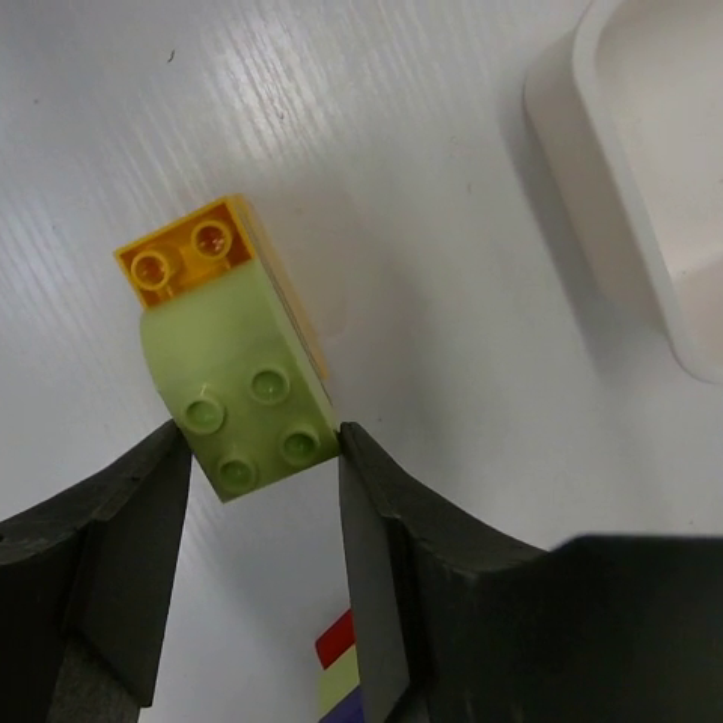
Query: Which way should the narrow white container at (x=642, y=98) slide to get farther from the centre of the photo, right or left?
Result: right
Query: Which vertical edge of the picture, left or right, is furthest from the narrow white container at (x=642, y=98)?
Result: left
